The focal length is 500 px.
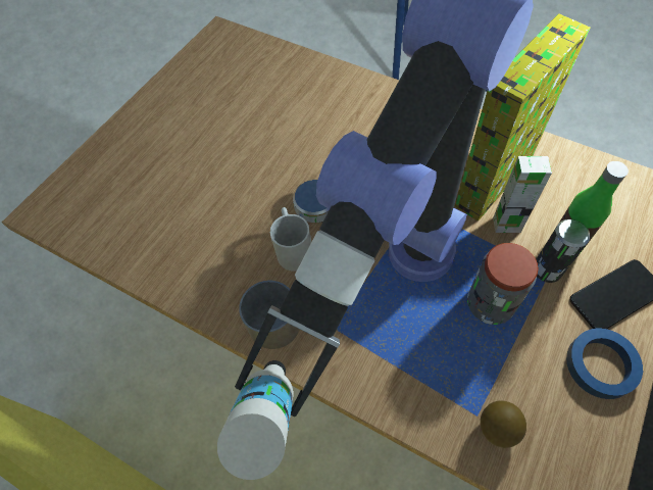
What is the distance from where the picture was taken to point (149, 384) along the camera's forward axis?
1.501 meters

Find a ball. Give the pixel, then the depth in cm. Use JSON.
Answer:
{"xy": [503, 424], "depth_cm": 71.3}

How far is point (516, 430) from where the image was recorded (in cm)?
71.1

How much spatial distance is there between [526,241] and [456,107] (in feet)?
1.643

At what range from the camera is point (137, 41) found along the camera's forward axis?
2.295 m

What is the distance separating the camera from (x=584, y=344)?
0.805m

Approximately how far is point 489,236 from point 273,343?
0.447m

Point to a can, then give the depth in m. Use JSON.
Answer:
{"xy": [561, 250], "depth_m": 0.796}

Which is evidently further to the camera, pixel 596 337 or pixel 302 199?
pixel 302 199

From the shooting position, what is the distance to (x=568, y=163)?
102.1 centimetres

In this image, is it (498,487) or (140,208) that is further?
(140,208)

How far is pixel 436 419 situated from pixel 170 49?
6.707ft

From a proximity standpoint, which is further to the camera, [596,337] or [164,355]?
[164,355]

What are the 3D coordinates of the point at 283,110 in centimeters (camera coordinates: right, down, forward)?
(-9.6, -30.2, 114.0)

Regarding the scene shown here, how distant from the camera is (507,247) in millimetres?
767

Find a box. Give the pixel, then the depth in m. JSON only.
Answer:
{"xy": [521, 193], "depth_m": 0.838}

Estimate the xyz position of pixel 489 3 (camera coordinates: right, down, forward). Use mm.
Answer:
(153, -227, 467)

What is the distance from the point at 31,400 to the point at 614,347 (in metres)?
1.520

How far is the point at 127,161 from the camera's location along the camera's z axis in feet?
3.572

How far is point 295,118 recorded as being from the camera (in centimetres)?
112.6
